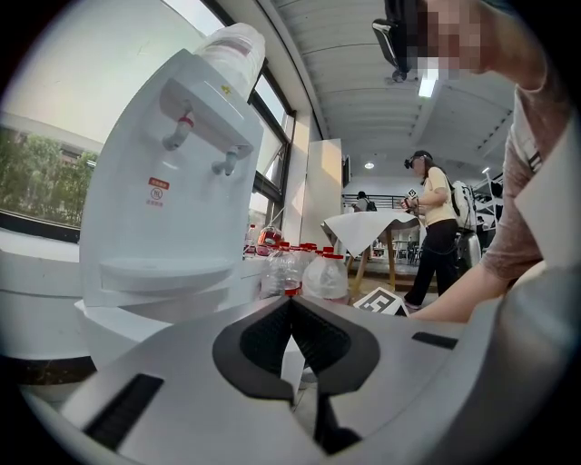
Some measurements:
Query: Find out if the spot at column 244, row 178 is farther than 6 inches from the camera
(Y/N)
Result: Y
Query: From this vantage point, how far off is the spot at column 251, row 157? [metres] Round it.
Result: 0.32
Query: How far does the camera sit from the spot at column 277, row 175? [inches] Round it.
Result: 65
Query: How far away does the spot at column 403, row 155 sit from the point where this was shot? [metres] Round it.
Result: 2.55
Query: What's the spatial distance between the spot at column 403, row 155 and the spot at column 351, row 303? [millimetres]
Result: 3815
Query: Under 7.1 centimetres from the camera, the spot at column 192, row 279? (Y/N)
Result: N
